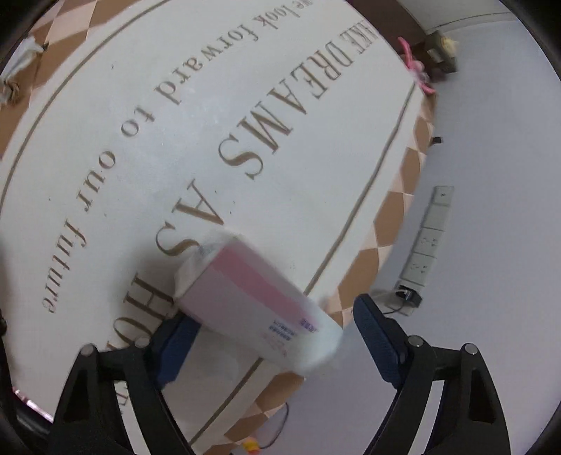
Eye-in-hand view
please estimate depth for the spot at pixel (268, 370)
about 6 inches
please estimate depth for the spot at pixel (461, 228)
about 18 inches
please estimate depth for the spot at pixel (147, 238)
about 4 inches
